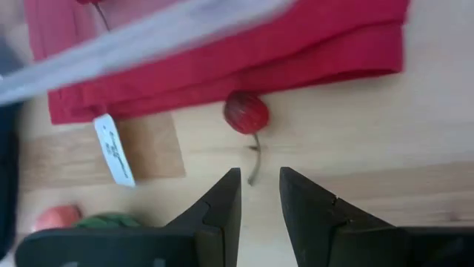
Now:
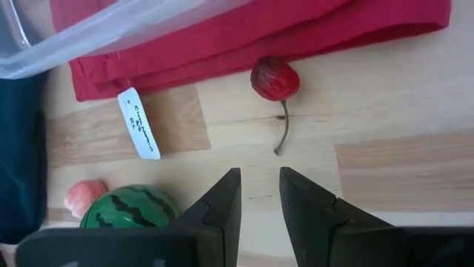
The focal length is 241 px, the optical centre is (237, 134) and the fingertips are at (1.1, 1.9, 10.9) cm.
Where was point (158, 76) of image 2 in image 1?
[134, 103]
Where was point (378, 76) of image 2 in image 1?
[343, 112]
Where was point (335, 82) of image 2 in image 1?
[302, 117]
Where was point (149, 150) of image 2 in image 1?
[123, 177]
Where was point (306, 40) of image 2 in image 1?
[275, 76]
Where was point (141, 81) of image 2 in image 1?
[116, 108]
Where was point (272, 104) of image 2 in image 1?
[244, 135]
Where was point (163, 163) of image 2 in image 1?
[137, 190]
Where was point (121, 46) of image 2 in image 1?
[101, 74]
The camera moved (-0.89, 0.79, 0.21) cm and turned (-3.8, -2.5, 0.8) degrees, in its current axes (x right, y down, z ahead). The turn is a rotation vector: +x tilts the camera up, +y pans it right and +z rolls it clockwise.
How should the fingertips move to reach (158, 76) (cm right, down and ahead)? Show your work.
Match in image 1: (134, 103)
Lens distortion: small
Without the rotation = (134, 103) rotated by (3.8, 2.5, -0.8) degrees = (145, 89)
Disparity in x = 145 - 158 = -13 px
Pixels from centre = 145 - 237 = -92 px
Depth = (focal length · move right - pixels from centre · move ahead) / disparity = (241 · (-0.89) - (-92) · 0.21) / (-13) = (-214.49 - (-19.32)) / (-13) = -195.17 / (-13) = 15.0 cm
Right of the camera = (x - centre x) · depth / focal length = (158 - 237) · 15.0 / 241 = -4.9 cm
Down from the camera = (y - centre y) · depth / focal length = (76 - 134) · 15.0 / 241 = -3.6 cm
From the fingertips = (right, down, depth) - fingertips = (-4.9, -3.6, 15.0) - (1.1, 1.9, 10.9) = (-6.0, -5.5, 4.1) cm
Between the fingers? no
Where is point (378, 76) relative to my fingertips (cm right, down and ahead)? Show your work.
Match in image 1: (343, 112)
Lens distortion: small
Without the rotation = (343, 112) rotated by (3.8, 2.5, -0.8) degrees = (356, 94)
Disparity in x = 356 - 378 = -22 px
Pixels from centre = 356 - 237 = 119 px
Depth = (focal length · move right - pixels from centre · move ahead) / disparity = (241 · (-0.89) - 119 · 0.21) / (-22) = (-214.49 - 24.99) / (-22) = -239.48 / (-22) = 10.9 cm
Right of the camera = (x - centre x) · depth / focal length = (378 - 237) · 10.9 / 241 = 6.4 cm
Down from the camera = (y - centre y) · depth / focal length = (76 - 134) · 10.9 / 241 = -2.6 cm
From the fingertips = (right, down, depth) - fingertips = (6.4, -2.6, 10.9) - (1.1, 1.9, 10.9) = (5.3, -4.5, 0.0) cm
Between the fingers? no
